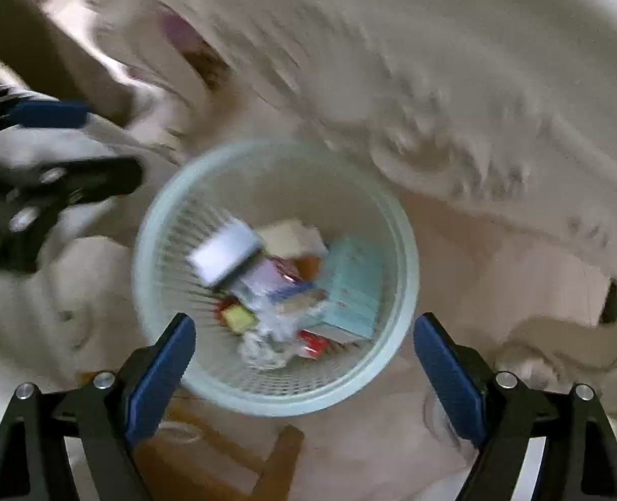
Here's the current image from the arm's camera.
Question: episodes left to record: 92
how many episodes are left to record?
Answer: 92 episodes

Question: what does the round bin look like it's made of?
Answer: It looks like it's made of pale plastic.

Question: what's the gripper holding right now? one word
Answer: Nothing

Question: I'm trying to figure out if pixel x=152, y=380 or pixel x=462, y=239 is closer to the camera. Which? Format: JSON
Answer: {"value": "pixel x=152, y=380"}

Question: From where this photo was taken, how far away is pixel x=342, y=31 (cm)? Format: JSON
Answer: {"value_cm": 13.5}

Question: distance from camera to the teal box at x=351, y=287 (cm)? Format: JSON
Answer: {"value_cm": 26.6}

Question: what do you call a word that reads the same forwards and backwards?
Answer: It's called a palindrome.

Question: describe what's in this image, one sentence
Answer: An open gripper with blue pads hovers over a pale round bin holding a teal box and assorted small packages and wrappers, with carved white furniture beside it.

